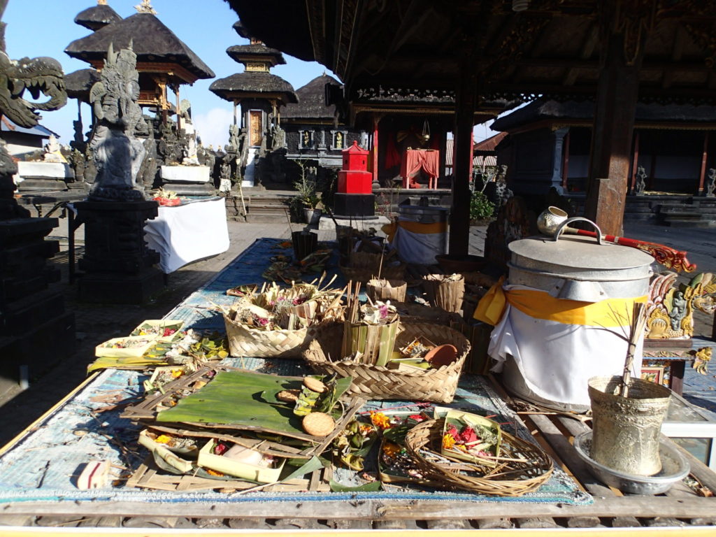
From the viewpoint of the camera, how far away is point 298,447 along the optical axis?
208 cm

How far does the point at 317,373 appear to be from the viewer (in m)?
2.78

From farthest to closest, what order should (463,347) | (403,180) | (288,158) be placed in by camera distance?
(288,158) → (403,180) → (463,347)

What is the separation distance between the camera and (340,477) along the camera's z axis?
2.05m

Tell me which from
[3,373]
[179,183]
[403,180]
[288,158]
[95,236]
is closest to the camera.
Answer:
[3,373]

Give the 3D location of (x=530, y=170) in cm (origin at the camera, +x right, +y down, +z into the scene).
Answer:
(728, -412, 2131)

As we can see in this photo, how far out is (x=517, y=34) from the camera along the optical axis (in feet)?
16.7

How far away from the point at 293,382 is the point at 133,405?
2.57 ft

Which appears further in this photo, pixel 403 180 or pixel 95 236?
pixel 403 180

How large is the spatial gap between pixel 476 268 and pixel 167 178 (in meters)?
13.0

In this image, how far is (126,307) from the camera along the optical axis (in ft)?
23.6

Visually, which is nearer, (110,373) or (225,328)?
(110,373)

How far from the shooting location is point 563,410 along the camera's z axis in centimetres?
263

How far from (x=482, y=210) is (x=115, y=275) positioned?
39.7 feet

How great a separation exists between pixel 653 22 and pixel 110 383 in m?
4.02

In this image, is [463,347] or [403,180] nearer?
[463,347]

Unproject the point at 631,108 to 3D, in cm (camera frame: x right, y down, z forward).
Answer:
(180, -105, 332)

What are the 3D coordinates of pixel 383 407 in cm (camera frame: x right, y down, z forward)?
(13, 72, 262)

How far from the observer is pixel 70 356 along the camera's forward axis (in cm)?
541

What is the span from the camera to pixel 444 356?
116 inches

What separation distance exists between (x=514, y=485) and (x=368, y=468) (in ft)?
1.95

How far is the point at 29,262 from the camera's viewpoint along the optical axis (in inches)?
197

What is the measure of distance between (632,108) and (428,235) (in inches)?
118
